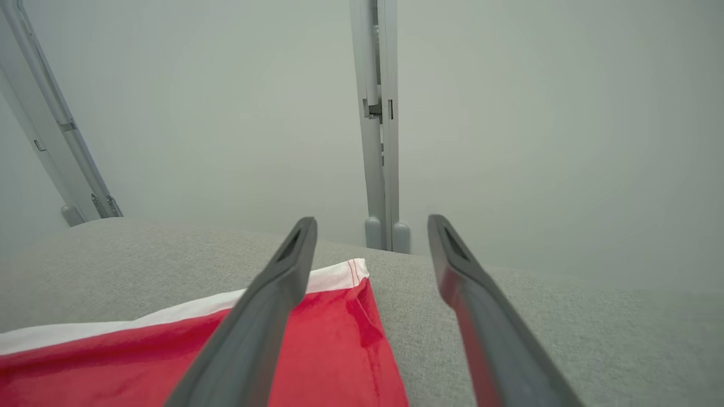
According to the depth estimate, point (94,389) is 7 inches from the camera.
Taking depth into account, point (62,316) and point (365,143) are 20 inches apart.
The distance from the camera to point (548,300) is 10 inches.
